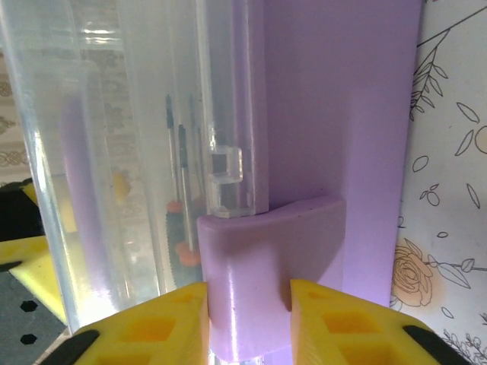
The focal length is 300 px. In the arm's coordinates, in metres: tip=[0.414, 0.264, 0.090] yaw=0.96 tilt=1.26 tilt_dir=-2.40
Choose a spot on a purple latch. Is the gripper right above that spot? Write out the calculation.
Purple latch: at (266, 251)
Going straight down, the gripper lands at: (356, 272)
Offset right in the image: about 0.011 m, after correcting for the viewing angle (in raw pixels, the point is left of the landing spot)
Offset up in the image: about 0.020 m
Image right, in the arm's axes = (cos(yaw), sin(yaw)) = (cos(0.96), sin(0.96)) = (0.574, 0.819)
Image up, in the arm's axes = (-sin(yaw), cos(yaw)) = (-0.819, 0.574)
Move = offset right * image right + offset up * image up = 0.011 * (0.574, 0.819) + 0.020 * (-0.819, 0.574) = (-0.010, 0.020) m
Goal = tip + move = (0.414, 0.264) + (-0.010, 0.020) = (0.404, 0.284) m
Length of the move = sqrt((-0.010)^2 + 0.020^2) = 0.022 m
Lined up (within 0.02 m)? 0.022 >= 0.02, so no
